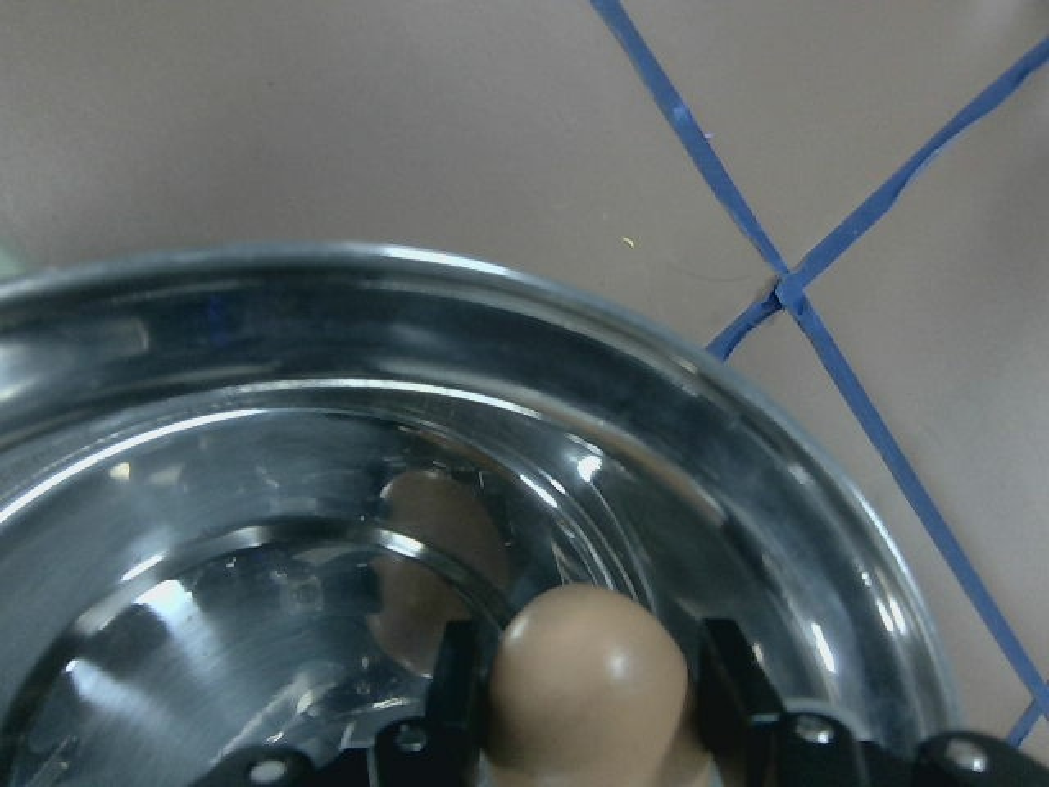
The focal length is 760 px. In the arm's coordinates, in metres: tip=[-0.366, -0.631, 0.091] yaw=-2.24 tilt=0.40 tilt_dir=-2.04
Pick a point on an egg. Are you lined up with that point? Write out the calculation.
Egg: at (587, 681)
Where the gripper would land: (587, 668)
Offset right in the picture: about -0.011 m
Offset up in the picture: about 0.007 m
Picture right, in the arm's axes = (cos(yaw), sin(yaw)) = (cos(-2.24), sin(-2.24)) = (-0.620, -0.784)
Picture up, in the arm's axes = (-sin(yaw), cos(yaw)) = (0.784, -0.620)
Move = offset right * picture right + offset up * picture up = -0.011 * (-0.620, -0.784) + 0.007 * (0.784, -0.620) = (0.012, 0.004) m
Target = tip + move = (-0.366, -0.631) + (0.012, 0.004) = (-0.354, -0.627) m
Distance to move = sqrt(0.012^2 + 0.004^2) = 0.013 m
Lined up (within 0.02 m)? 0.013 < 0.02, so yes
